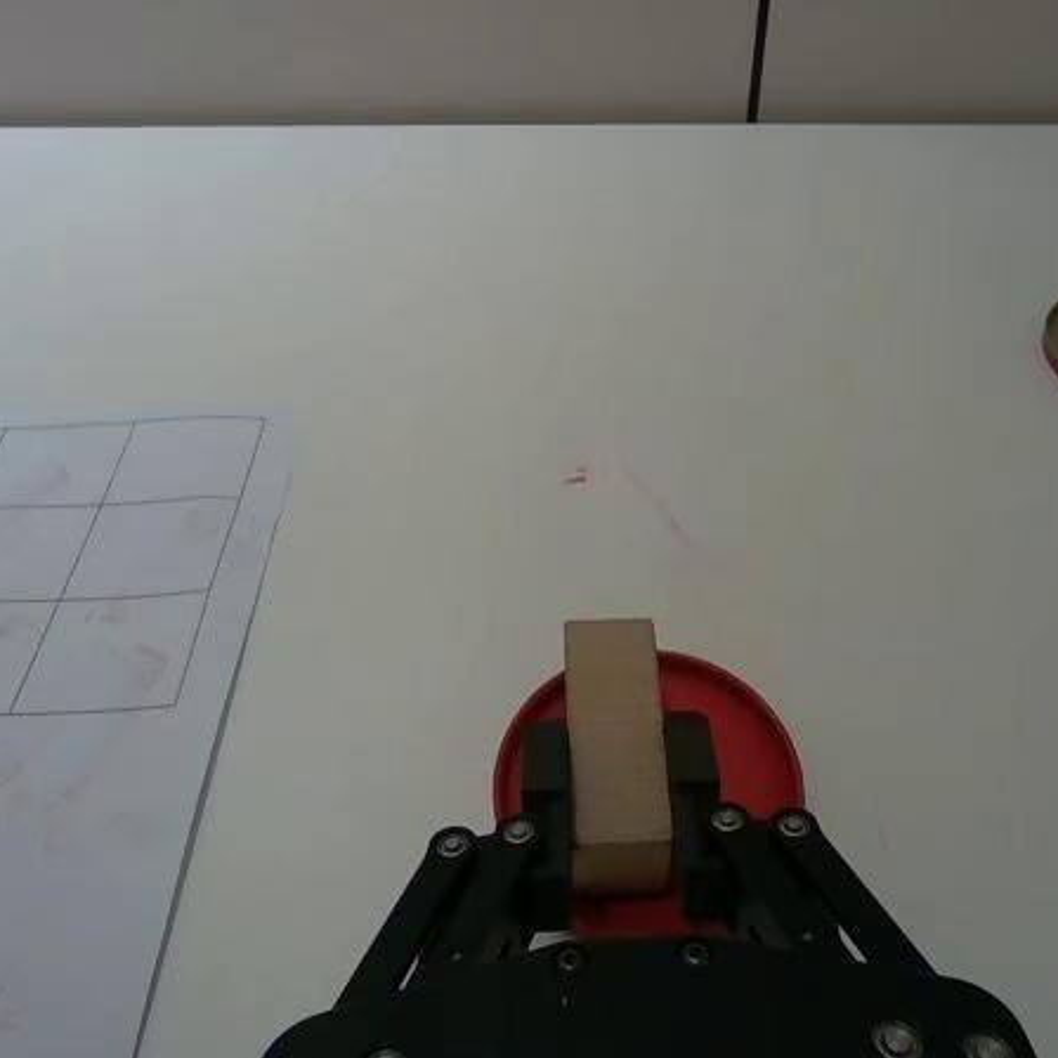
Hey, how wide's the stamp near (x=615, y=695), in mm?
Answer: Approx. 17 mm
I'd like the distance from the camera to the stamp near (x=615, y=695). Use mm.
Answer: Approx. 171 mm
